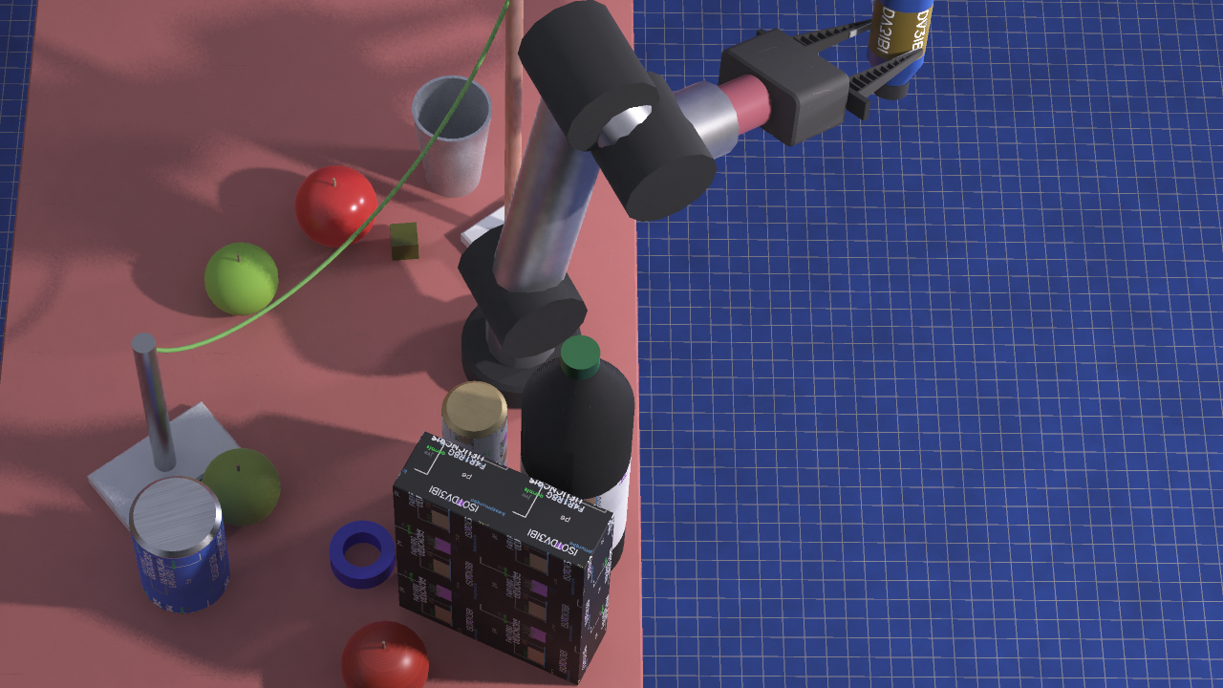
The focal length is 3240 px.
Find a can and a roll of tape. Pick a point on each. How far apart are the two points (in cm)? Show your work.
Can: at (180, 544), depth: about 257.4 cm
Roll of tape: at (368, 572), depth: about 266.8 cm
Difference across the image: about 14.5 cm
Depth difference = 266.8 - 257.4 = 9.4 cm
Straight-line distance = sqrt(difference across the image^2 + depth difference^2) = sqrt(14.5^2 + 9.4^2) = 17.3 cm
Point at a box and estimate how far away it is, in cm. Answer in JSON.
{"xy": [503, 557], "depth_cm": 250.7}
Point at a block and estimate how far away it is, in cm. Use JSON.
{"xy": [404, 241], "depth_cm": 282.6}
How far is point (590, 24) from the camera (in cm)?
245.2
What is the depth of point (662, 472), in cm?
357.2
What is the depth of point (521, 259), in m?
2.62
